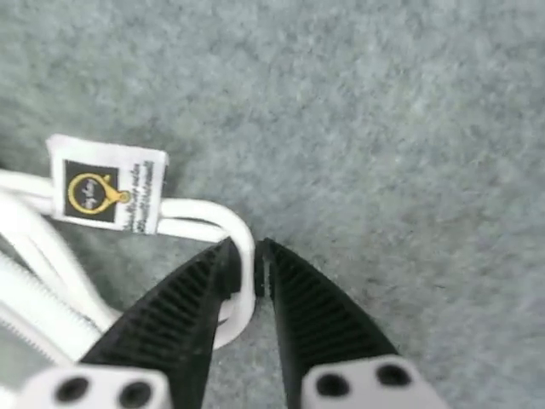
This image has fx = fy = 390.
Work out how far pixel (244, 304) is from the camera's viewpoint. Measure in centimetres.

Maybe 12.6 cm.

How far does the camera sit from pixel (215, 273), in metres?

That's 0.110 m.

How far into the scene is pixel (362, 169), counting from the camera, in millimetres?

128 mm from the camera.

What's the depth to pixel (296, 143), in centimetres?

Looks like 12.4 cm.

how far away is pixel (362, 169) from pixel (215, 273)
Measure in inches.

Around 2.3 in.

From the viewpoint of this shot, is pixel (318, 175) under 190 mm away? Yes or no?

yes

